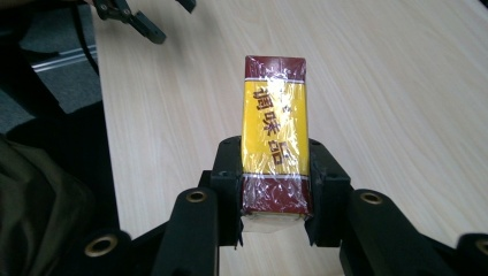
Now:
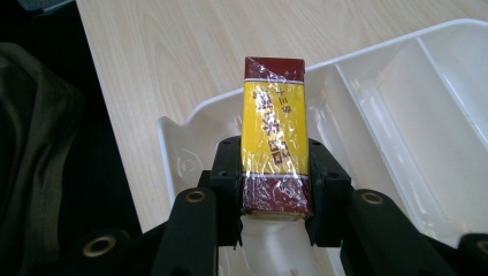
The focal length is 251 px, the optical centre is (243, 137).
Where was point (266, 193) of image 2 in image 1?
moved
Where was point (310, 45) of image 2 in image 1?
hidden
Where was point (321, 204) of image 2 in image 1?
on the gripper
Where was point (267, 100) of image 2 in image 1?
moved
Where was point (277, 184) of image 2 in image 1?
moved
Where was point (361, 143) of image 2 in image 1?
out of view
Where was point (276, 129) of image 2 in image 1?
moved
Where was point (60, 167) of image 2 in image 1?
out of view
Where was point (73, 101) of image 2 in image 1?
[85, 208]
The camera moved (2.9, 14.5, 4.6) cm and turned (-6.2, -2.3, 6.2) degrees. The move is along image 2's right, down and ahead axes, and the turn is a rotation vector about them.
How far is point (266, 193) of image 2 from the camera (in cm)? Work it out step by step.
In image 1: it moved, so can't triangulate
Estimated depth ≈ 8.1 cm
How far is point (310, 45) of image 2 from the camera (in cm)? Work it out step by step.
In image 1: hidden, so can't triangulate
Estimated depth ≈ 23.8 cm
